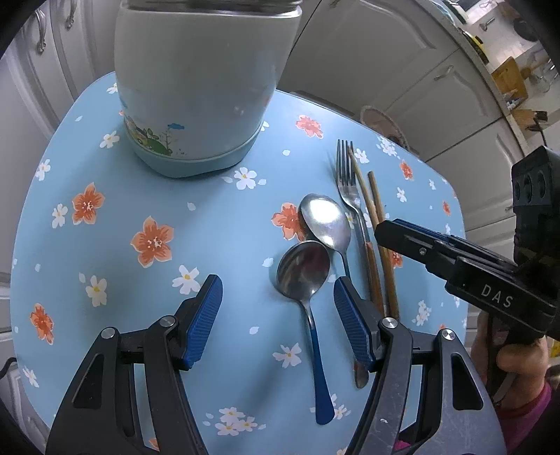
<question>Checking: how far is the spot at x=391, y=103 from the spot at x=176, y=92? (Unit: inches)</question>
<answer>36.3</answer>
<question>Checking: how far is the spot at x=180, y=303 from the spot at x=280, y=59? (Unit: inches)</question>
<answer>5.8</answer>
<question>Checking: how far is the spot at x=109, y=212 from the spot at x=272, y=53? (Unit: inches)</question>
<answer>5.4</answer>
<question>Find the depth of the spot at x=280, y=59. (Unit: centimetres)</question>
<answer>8.1</answer>
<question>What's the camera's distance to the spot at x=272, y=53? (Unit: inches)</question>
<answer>2.8</answer>
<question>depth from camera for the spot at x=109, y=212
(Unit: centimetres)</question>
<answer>11.5</answer>
